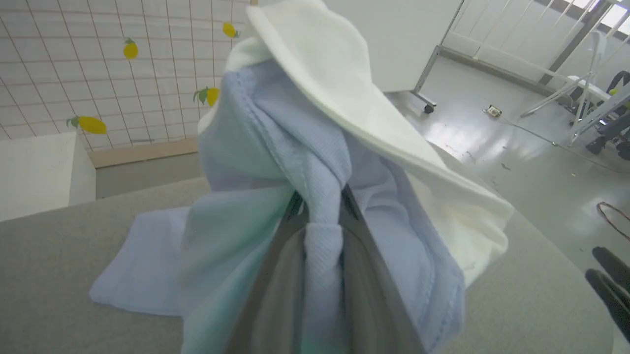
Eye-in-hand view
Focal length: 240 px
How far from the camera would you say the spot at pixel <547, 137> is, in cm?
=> Roughly 181.9 cm.
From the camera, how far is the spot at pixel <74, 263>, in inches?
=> Roughly 8.6 in.
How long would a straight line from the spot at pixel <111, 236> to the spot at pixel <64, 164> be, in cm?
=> Roughly 47.6 cm.
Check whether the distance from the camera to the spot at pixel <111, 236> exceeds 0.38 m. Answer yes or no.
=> No.
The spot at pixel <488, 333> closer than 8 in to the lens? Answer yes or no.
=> No.
